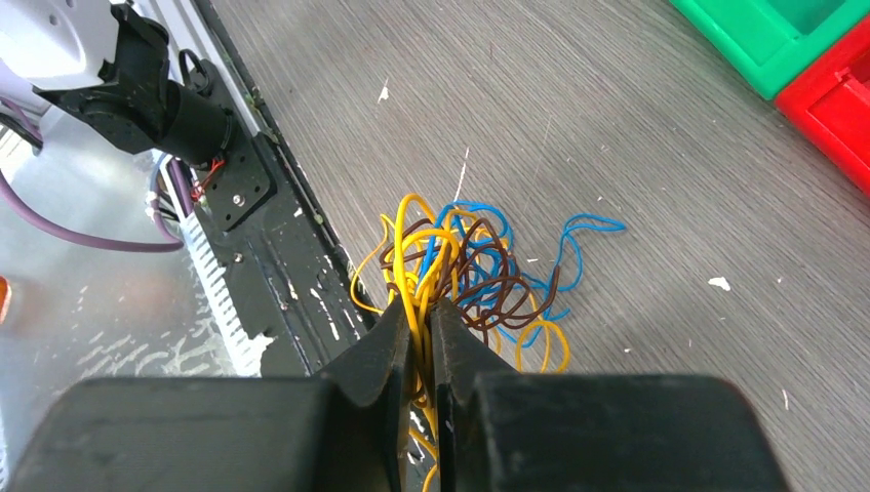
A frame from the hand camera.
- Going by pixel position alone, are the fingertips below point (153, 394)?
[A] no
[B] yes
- [A] no
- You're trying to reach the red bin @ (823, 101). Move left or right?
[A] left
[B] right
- [B] right
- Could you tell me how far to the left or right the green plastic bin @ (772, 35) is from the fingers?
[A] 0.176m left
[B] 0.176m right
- [B] 0.176m right
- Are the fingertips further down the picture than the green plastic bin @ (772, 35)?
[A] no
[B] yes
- [B] yes
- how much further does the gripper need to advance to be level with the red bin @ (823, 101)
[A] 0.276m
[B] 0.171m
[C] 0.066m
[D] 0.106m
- [D] 0.106m
